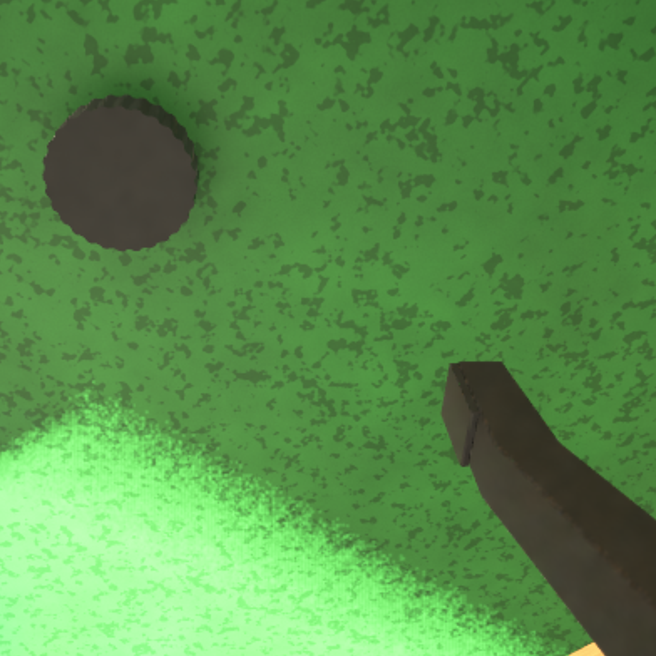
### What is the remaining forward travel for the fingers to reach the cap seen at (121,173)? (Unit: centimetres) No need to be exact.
10 cm

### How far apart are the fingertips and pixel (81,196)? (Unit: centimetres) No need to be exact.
12 cm

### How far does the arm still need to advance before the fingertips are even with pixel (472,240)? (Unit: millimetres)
124 mm

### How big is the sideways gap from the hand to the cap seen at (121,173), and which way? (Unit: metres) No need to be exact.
Left: 0.04 m

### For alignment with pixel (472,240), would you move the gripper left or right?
Right

